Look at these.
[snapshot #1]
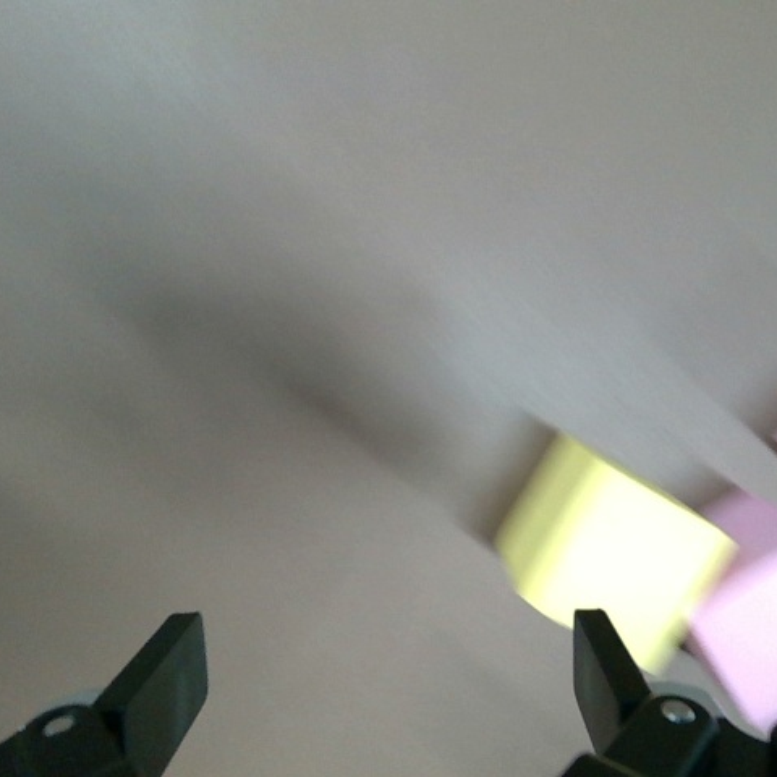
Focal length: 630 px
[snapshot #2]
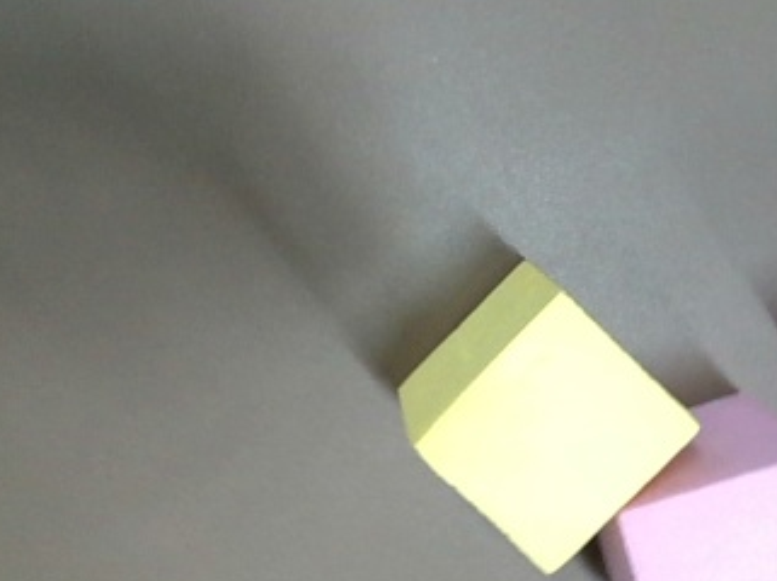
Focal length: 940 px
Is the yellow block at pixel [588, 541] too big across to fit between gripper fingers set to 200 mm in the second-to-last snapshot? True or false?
false
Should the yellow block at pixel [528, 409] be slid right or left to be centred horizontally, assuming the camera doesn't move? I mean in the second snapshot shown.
left
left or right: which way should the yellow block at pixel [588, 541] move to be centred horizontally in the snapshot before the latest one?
left
